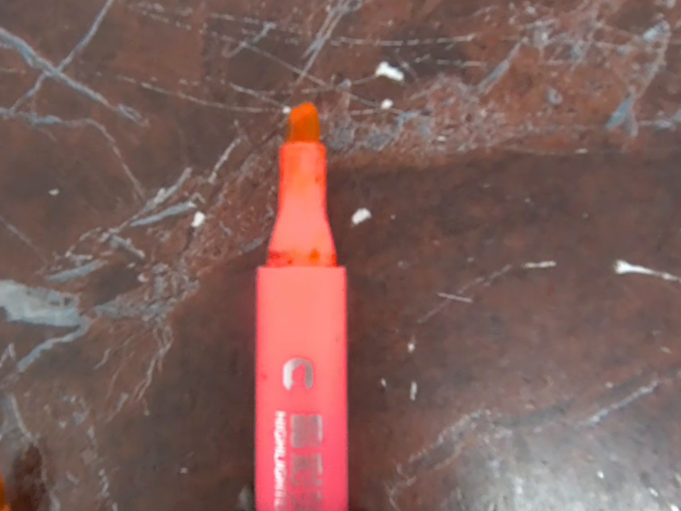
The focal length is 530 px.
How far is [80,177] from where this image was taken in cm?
9.8

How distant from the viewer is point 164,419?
9.9 cm

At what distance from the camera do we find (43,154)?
3.86 inches

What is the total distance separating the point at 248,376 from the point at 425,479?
0.123 ft

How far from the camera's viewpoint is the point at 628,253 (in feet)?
0.331

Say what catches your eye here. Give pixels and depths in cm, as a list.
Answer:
- red-pink pen [300,360]: 8.3 cm

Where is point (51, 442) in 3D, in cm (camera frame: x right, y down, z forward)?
(-5.6, 3.3, 9.8)

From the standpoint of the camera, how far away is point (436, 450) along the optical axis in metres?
0.100

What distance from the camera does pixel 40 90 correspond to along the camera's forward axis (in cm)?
9.8

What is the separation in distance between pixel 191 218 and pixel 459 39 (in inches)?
2.34

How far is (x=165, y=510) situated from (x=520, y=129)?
0.094 metres

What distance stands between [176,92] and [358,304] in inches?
2.02

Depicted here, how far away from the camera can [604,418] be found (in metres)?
0.101

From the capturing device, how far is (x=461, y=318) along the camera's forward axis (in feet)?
0.329

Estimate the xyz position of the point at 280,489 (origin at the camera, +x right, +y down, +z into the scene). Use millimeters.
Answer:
(-10, 34, 82)
